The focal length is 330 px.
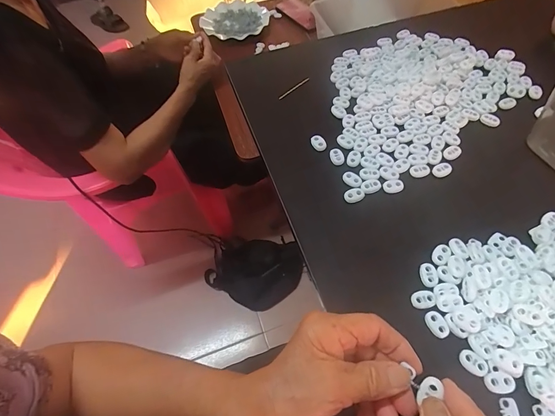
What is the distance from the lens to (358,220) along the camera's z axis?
1.252 feet

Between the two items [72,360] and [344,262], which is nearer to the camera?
[72,360]

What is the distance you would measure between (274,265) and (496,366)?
0.847 metres

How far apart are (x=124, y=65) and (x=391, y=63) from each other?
2.452 ft

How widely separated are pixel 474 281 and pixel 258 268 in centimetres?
85.7

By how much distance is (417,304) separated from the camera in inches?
11.67

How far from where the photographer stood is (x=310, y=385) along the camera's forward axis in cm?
21.2

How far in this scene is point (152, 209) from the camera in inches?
37.87

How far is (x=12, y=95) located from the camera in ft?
2.048

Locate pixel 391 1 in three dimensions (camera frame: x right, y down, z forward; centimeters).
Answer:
(27.4, -49.5, 76.5)

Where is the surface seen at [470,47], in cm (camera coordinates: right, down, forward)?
(29.0, -24.1, 47.6)

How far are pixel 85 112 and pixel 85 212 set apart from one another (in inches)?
18.41

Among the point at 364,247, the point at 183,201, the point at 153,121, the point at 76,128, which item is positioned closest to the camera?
the point at 364,247

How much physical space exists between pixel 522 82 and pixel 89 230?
1342 mm

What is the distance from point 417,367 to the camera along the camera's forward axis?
23.1 cm

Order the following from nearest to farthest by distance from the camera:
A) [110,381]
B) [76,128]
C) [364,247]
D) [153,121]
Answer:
[110,381], [364,247], [76,128], [153,121]

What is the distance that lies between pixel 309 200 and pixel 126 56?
806 mm

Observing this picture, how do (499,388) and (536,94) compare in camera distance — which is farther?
(536,94)

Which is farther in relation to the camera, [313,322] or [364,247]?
[364,247]

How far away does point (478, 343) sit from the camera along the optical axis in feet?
0.903

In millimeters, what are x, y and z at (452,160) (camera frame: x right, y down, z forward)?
(205, -56, 378)

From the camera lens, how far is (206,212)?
1054 mm

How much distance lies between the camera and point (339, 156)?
0.384m
